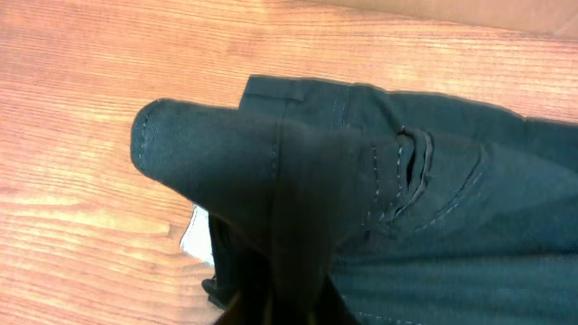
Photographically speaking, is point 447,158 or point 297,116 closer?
point 447,158

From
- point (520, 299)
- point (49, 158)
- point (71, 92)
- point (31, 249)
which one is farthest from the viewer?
point (71, 92)

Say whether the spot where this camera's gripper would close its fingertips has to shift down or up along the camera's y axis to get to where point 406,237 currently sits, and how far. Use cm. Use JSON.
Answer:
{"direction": "down", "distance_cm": 2.2}

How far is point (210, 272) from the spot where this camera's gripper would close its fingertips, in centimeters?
16.1

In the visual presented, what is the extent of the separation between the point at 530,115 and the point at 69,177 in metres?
0.42

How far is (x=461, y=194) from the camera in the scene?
0.22 metres

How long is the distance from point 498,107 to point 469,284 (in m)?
0.16

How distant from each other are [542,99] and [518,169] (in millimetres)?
96

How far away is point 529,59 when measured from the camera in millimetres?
283

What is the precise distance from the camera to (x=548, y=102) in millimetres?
268

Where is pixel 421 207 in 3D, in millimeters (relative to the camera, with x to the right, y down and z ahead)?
(98, 33, 219)

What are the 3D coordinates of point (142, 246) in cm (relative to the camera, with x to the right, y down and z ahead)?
(-12.3, 6.9, 24.3)

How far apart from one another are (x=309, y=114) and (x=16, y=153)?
277mm

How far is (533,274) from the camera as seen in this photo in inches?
8.34

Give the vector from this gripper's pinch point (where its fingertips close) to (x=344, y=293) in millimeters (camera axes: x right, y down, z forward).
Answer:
(41, 62, 120)

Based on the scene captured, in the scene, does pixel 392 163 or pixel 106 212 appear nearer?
pixel 392 163

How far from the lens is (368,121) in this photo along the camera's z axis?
0.25m

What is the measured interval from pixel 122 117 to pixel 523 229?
0.36 m

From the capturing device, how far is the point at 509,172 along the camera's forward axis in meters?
0.22

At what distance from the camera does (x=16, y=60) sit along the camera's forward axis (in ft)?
1.01

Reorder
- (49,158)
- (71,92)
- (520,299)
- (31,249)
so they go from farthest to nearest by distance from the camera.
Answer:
(71,92) → (49,158) → (31,249) → (520,299)

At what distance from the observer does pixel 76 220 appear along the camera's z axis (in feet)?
0.82

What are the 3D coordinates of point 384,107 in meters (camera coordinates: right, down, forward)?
(0.081, -0.048, 0.252)

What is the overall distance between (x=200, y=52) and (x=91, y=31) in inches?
5.04

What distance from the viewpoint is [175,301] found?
0.23 m

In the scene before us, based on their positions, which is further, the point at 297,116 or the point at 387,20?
the point at 387,20

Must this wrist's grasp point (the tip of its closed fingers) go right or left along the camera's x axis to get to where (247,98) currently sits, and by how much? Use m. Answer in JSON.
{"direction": "left", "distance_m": 0.038}
